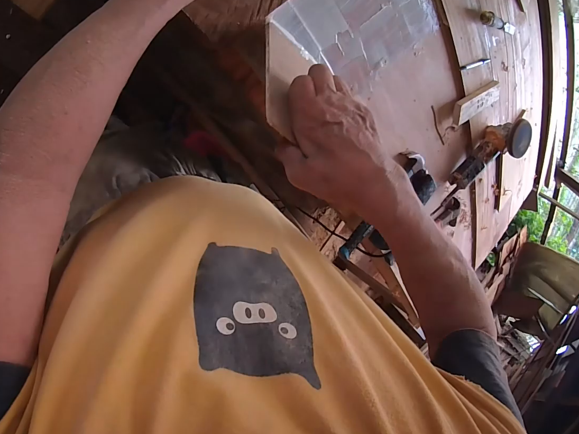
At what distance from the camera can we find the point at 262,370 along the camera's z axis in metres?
0.159

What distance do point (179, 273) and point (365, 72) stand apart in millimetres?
443

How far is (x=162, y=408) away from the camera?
11.9 cm

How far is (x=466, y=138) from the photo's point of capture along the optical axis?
771 millimetres

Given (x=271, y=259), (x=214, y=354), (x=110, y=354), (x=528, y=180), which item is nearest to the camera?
(x=110, y=354)

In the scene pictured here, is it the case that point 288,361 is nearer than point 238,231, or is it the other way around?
point 288,361

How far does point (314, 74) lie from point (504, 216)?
1419mm

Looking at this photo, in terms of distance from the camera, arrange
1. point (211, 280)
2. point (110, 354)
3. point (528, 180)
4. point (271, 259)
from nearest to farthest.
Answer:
point (110, 354)
point (211, 280)
point (271, 259)
point (528, 180)

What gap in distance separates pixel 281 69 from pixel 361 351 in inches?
11.22

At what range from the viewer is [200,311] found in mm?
177

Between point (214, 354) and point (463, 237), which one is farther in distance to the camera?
point (463, 237)

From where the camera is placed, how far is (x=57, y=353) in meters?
0.122

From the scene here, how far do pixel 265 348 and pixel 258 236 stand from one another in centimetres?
10.9

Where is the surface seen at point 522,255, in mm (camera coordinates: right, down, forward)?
(2181, 321, 2437)

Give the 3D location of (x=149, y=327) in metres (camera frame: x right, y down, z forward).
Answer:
(-0.073, 0.058, 0.152)

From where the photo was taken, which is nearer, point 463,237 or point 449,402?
point 449,402

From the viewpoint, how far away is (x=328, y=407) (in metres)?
0.143

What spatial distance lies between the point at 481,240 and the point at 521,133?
67.1 cm

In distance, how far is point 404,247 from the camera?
31.3 centimetres

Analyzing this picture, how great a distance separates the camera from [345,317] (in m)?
0.212

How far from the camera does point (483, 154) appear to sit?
2.434ft

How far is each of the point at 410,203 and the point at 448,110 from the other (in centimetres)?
50.1

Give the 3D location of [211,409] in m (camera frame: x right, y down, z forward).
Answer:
(-0.034, 0.088, 0.127)
